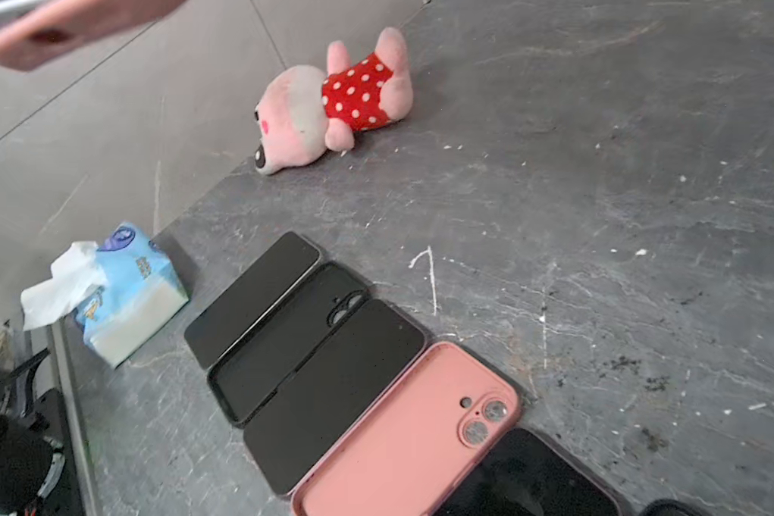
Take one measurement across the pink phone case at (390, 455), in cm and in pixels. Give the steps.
Physical span ~ 7.4 cm
Edges: (355, 424), (441, 502)
Span in the image = sqrt((441 - 355)**2 + (502 - 424)**2) = 116 px
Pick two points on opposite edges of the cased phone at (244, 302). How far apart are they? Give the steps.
Physical span ~ 14.7 cm
Edges: (192, 353), (307, 241)
Span in the image = sqrt((307 - 192)**2 + (353 - 241)**2) = 161 px
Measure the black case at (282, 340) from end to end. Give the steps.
Physical span ~ 15.1 cm
Edges: (220, 404), (349, 272)
Span in the image = sqrt((349 - 220)**2 + (404 - 272)**2) = 185 px
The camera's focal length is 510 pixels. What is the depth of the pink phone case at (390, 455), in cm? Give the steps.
Distance = focal length * physical span / span in the image = 510 * 7.4 / 116 = 32.5 cm
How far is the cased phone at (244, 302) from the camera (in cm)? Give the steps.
Distance = focal length * physical span / span in the image = 510 * 14.7 / 161 = 46.6 cm
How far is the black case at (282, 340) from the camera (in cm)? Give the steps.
Distance = focal length * physical span / span in the image = 510 * 15.1 / 185 = 41.6 cm
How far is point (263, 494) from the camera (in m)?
0.354
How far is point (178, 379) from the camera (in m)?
0.471
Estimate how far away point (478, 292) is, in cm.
38.0
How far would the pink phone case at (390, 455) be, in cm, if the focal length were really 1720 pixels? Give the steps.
Distance = focal length * physical span / span in the image = 1720 * 7.4 / 116 = 109.7 cm
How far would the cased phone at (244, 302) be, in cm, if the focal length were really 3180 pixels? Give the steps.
Distance = focal length * physical span / span in the image = 3180 * 14.7 / 161 = 290.3 cm
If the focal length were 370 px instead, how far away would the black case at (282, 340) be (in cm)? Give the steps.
Distance = focal length * physical span / span in the image = 370 * 15.1 / 185 = 30.2 cm
